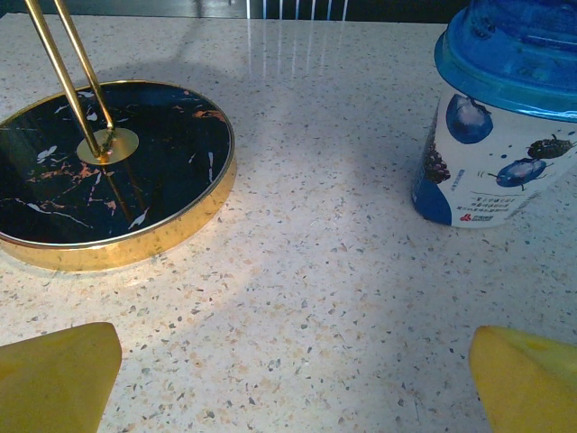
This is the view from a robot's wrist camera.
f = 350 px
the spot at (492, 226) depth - 0.215m
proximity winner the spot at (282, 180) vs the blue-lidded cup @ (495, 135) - The blue-lidded cup @ (495, 135)
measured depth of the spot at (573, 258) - 0.202m
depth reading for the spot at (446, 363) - 0.161m
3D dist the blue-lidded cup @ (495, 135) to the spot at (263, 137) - 0.156m
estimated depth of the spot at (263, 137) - 0.261m
